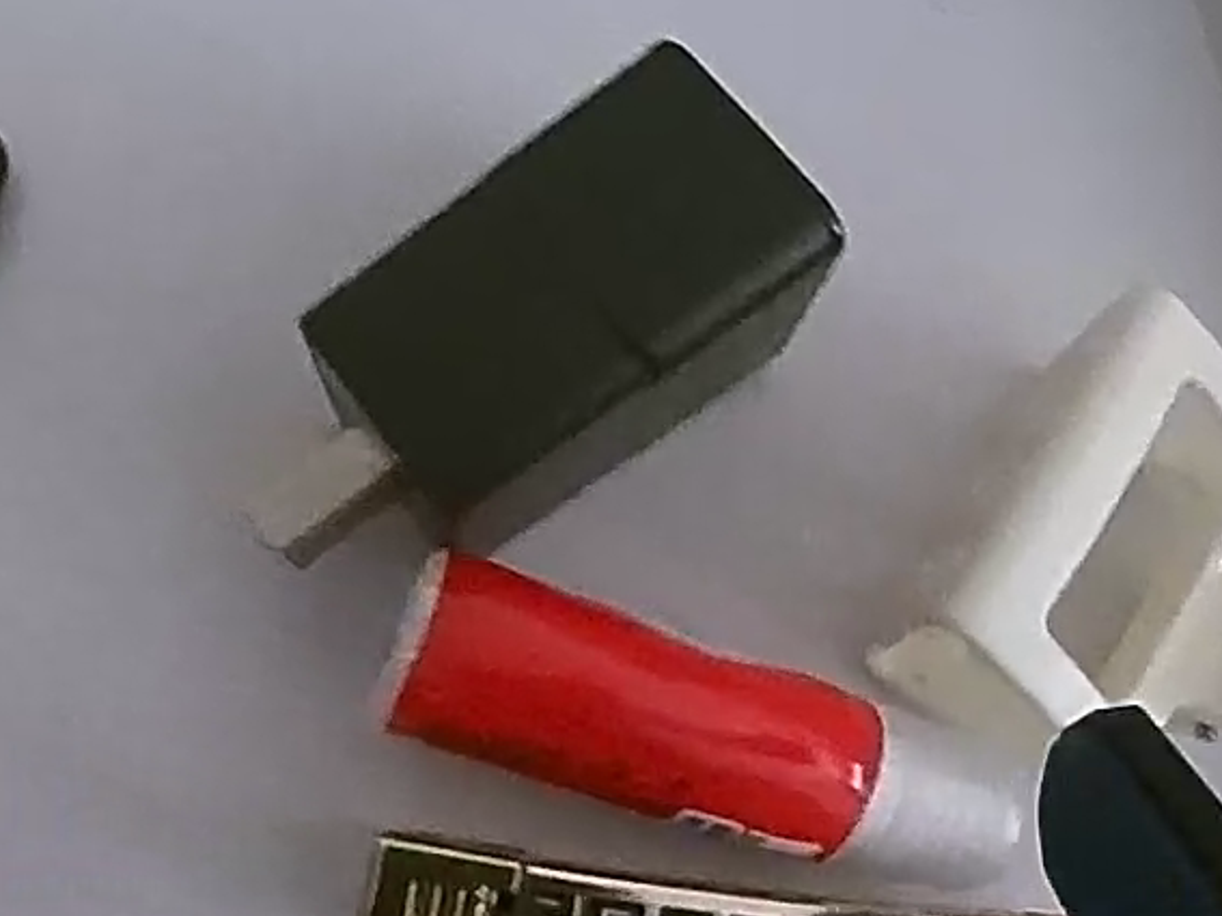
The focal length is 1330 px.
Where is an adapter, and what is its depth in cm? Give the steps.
Position in the image: (643, 255)
Opposite edges: (263, 533), (782, 151)
Apparent size = √((782 − 263)² + (533 − 151)²) = 644 px
True size ≈ 6.6 cm
Depth = focal length × true size / apparent size = 1330 × 6.6 / 644 = 13.6 cm
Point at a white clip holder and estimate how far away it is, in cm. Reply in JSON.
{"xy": [1121, 576], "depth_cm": 14.1}
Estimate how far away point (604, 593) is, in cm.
15.7
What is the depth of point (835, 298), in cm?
17.3
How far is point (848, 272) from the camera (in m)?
0.17
